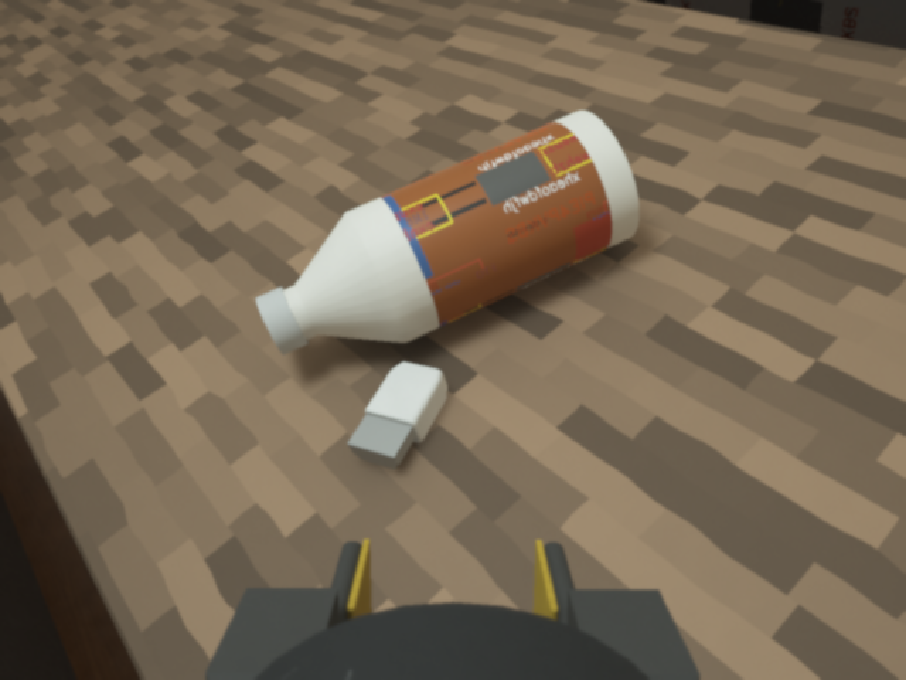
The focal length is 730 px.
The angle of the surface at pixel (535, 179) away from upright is 57°.
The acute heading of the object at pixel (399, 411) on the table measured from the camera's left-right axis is 64°.
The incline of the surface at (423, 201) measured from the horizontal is 11°.
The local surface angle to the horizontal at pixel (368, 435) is 0°.
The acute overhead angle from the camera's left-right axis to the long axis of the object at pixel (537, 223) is 23°.
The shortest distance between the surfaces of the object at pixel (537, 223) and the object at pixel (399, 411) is 1.2 cm.
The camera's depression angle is 44°.
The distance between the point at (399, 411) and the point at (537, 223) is 10.5 cm.
